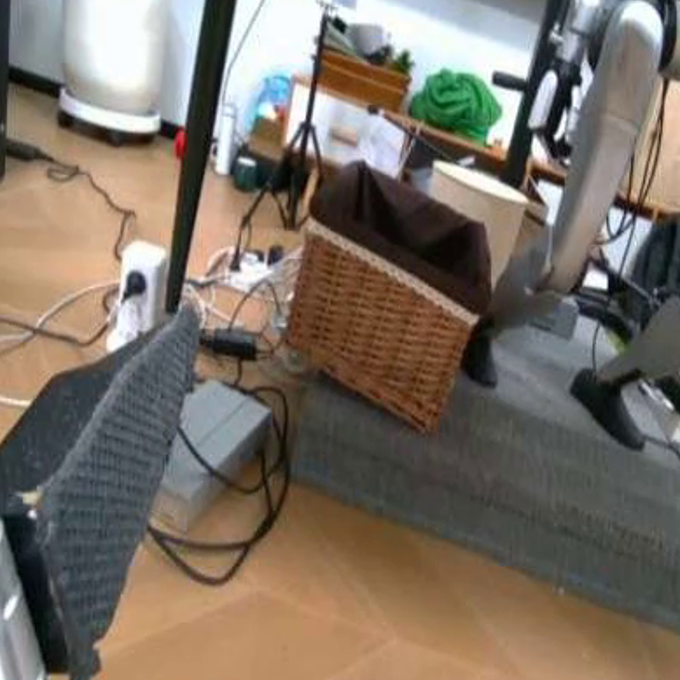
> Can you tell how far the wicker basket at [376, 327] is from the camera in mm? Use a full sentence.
Looking through the camera, the wicker basket at [376, 327] is about 959 mm away.
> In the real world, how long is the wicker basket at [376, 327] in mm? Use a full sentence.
A ruler laid along the wicker basket at [376, 327] would read about 295 mm.
